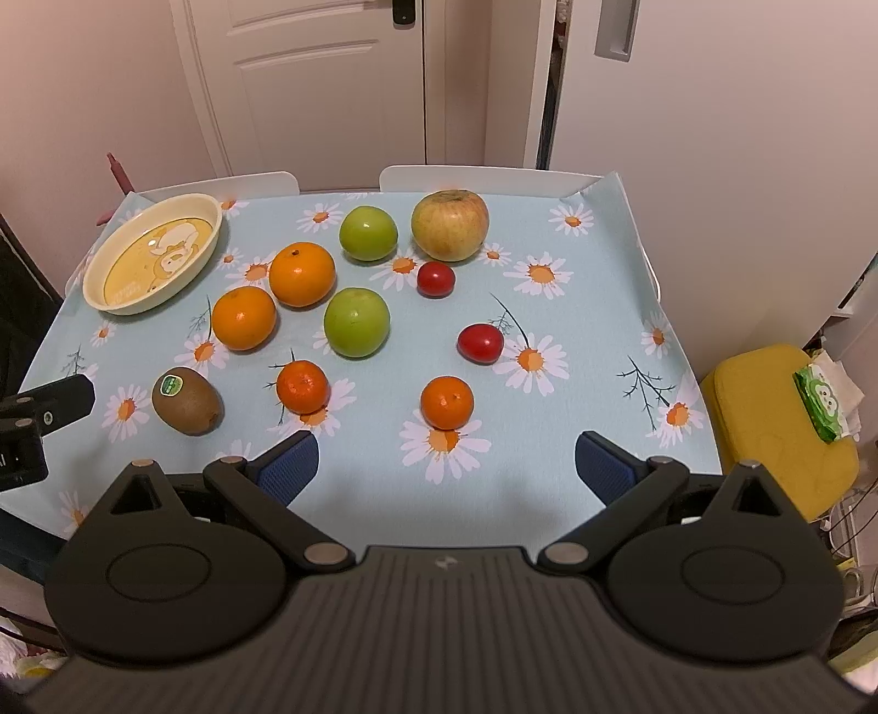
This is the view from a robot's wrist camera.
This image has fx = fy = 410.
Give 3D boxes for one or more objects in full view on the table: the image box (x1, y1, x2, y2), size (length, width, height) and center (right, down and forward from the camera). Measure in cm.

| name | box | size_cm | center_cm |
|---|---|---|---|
| brown kiwi | [151, 366, 224, 436] | [5.6, 4.6, 3.8] | [-19.5, 4.2, 28.0] |
| large orange | [420, 376, 474, 431] | [3.3, 2.9, 2.9] | [0.6, 3.6, 28.8] |
| large orange | [275, 360, 330, 415] | [3.7, 3.3, 3.1] | [-10.0, 2.7, 29.4] |
| green apple | [324, 287, 390, 358] | [5.0, 3.8, 4.6] | [-6.3, -2.0, 31.7] |
| large orange | [211, 286, 277, 350] | [5.6, 4.1, 4.3] | [-16.4, -2.6, 32.3] |
| red cherry tomato | [457, 323, 504, 365] | [3.5, 2.4, 2.4] | [3.2, -0.8, 32.0] |
| red cherry tomato | [417, 261, 455, 298] | [3.0, 2.3, 2.4] | [-0.2, -6.6, 36.0] |

